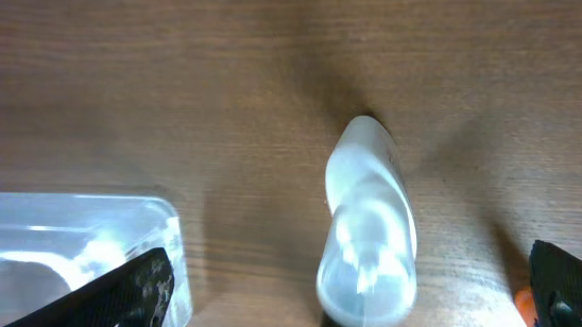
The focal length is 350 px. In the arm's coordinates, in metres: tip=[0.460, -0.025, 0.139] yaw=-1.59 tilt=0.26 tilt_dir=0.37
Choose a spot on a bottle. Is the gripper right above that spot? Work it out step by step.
Bottle: at (366, 269)
Where the gripper would land: (345, 223)
Gap right in the picture ≈ 0.008 m
Gap up in the picture ≈ -0.015 m
Picture right, in the arm's axes = (cos(yaw), sin(yaw)) = (cos(-1.59), sin(-1.59)) = (-0.019, -1.000)
Picture up, in the arm's axes = (-sin(yaw), cos(yaw)) = (1.000, -0.019)
Move = gap right × picture right + gap up × picture up = 0.008 × (-0.019, -1.000) + (-0.015) × (1.000, -0.019) = (-0.015, -0.008) m
Target = tip + move = (0.460, -0.025) + (-0.015, -0.008) = (0.445, -0.033) m
Distance to move = √((-0.015)² + (-0.008)²) = 0.017 m
Lined up (within 0.02 m)? 0.017 < 0.02, so yes
